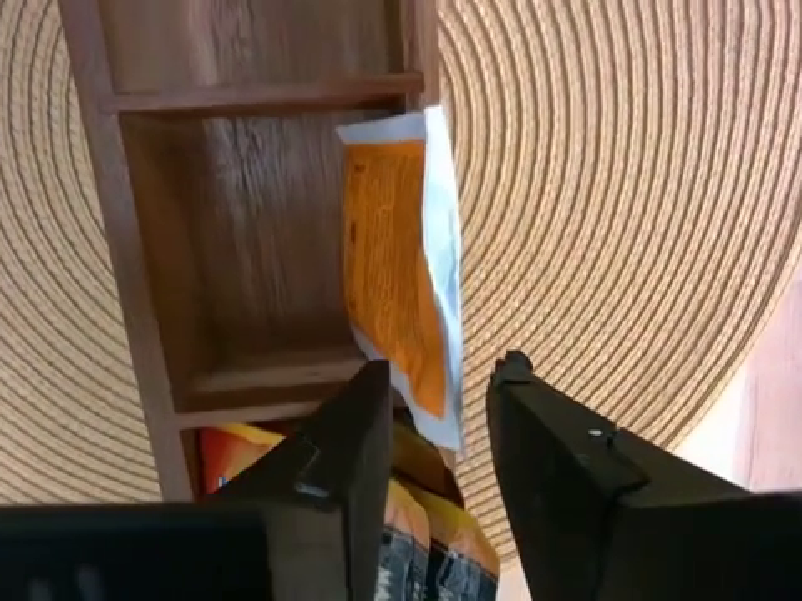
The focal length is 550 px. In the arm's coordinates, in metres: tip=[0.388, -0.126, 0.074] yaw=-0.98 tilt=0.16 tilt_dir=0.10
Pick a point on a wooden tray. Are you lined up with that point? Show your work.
Wooden tray: at (286, 67)
Where the gripper would land: (448, 385)
Gap right in the picture ~ -0.038 m
Gap up in the picture ~ 0.074 m
Picture right, in the arm's axes = (cos(yaw), sin(yaw)) = (cos(-0.98), sin(-0.98)) = (0.557, -0.830)
Picture up, in the arm's axes = (-sin(yaw), cos(yaw)) = (0.830, 0.557)
Move = gap right * picture right + gap up * picture up = -0.038 * (0.557, -0.830) + 0.074 * (0.830, 0.557) = (0.040, 0.073) m
Target = tip + move = (0.388, -0.126) + (0.040, 0.073) = (0.428, -0.053) m
Distance to move = sqrt(0.040**2 + 0.073**2) = 0.083 m
Lined up (within 0.02 m)? 0.083 >= 0.02, so no
